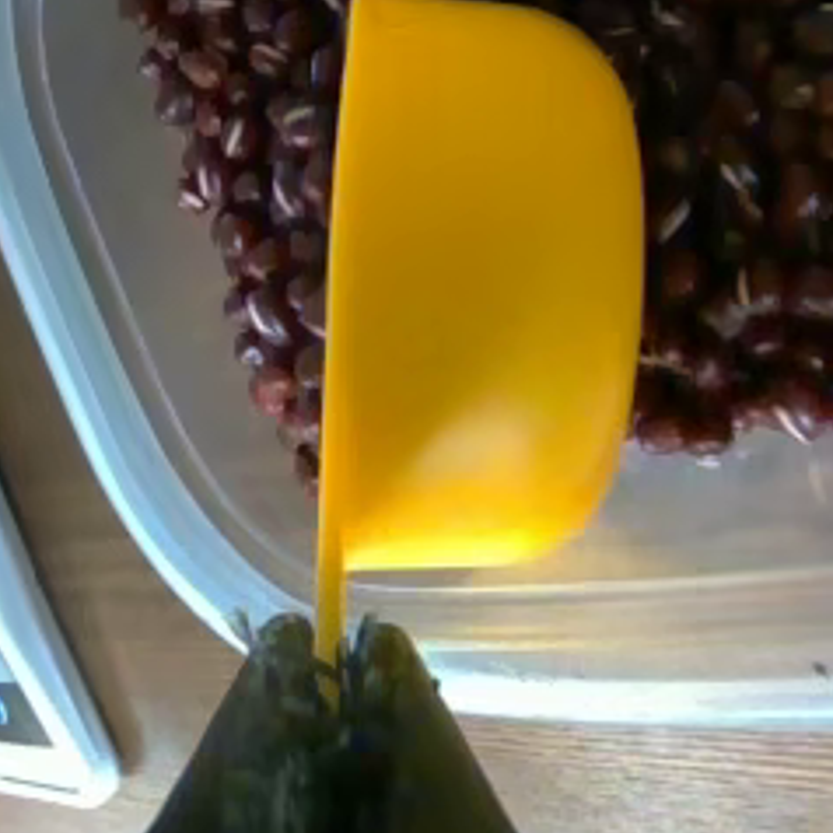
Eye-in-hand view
true length of the scoop at (488, 243): 2.1 in
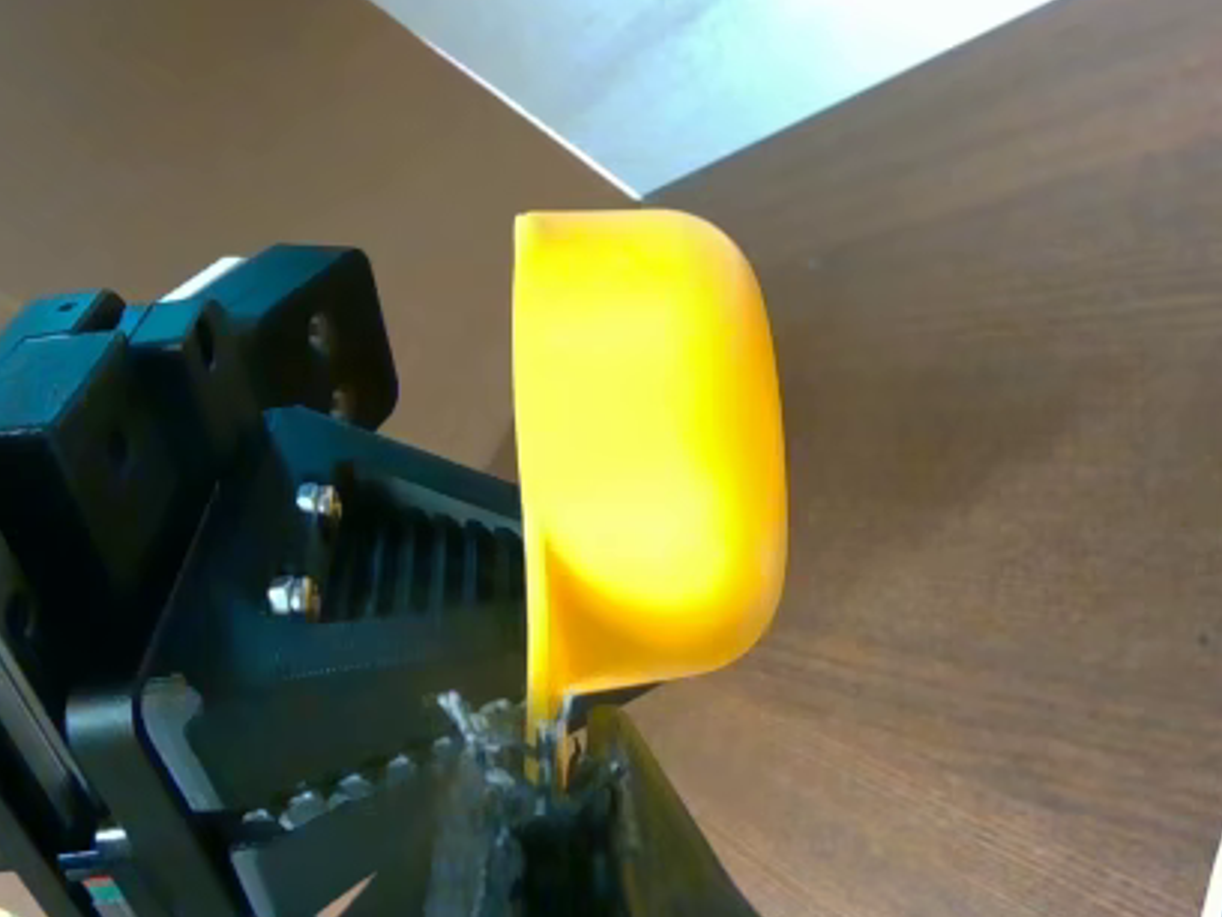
true length of the yellow scoop at (645, 352): 2.0 in
